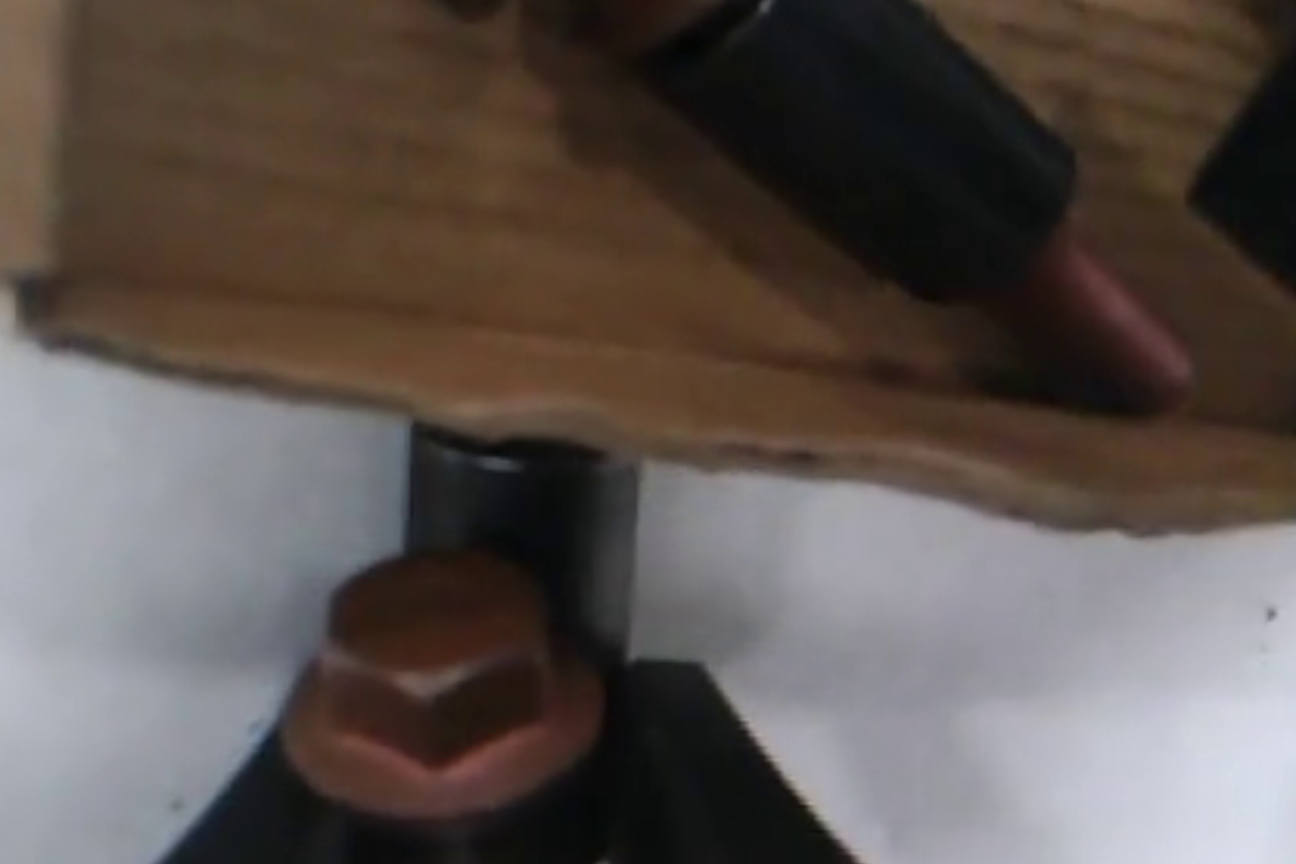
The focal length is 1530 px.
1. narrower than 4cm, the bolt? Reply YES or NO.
YES.
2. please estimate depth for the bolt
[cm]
9.3cm.
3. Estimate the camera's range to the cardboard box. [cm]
11.1cm.
